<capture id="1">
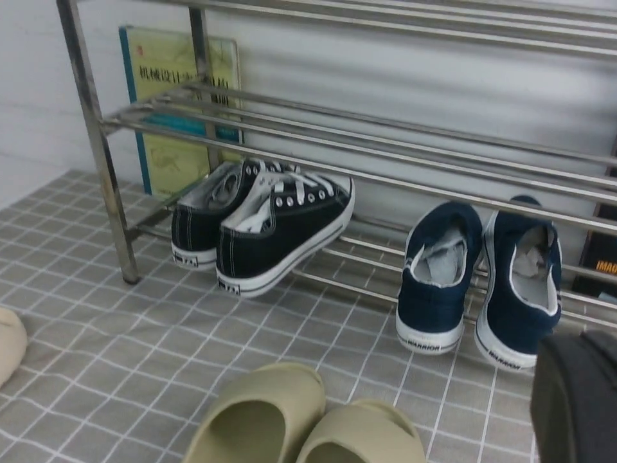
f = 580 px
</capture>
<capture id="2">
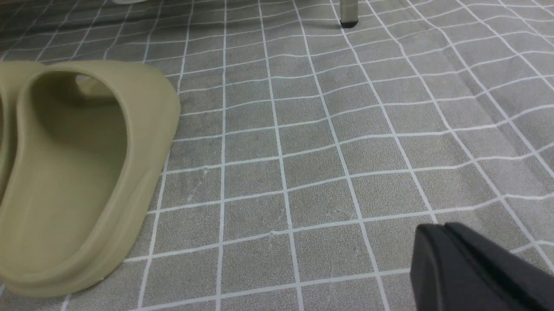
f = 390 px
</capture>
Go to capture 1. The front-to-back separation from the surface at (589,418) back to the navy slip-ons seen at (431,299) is 469 mm.
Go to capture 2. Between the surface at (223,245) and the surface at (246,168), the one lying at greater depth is the surface at (246,168).
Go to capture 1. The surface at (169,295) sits 795 mm from the camera.
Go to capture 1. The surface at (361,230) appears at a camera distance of 893 mm.
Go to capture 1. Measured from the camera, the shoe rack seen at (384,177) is 611 mm away.
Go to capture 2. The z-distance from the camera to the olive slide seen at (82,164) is 314 mm.
